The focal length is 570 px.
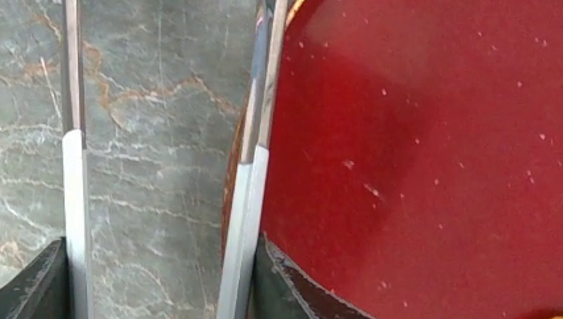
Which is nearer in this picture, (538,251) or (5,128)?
(5,128)

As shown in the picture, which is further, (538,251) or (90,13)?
(538,251)

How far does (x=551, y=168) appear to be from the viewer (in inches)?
10.09

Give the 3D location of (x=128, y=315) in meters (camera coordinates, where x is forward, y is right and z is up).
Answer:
(0.218, -0.061, -0.062)

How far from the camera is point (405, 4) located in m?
0.24

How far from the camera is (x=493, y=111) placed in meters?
0.25

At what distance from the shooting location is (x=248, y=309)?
13.6cm

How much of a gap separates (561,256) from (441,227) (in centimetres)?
5.3

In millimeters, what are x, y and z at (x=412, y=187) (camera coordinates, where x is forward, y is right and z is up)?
(242, 50, -12)

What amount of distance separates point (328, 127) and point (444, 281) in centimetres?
7.9

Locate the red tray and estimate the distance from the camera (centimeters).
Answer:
(510, 107), 25.2 centimeters

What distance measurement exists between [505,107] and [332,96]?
7.1cm

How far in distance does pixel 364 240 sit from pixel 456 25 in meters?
0.09

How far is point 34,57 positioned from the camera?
0.684 feet

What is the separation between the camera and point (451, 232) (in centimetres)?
24.6

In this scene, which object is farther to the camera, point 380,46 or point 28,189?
point 380,46

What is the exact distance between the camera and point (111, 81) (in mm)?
216

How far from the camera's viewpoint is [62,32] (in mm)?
207
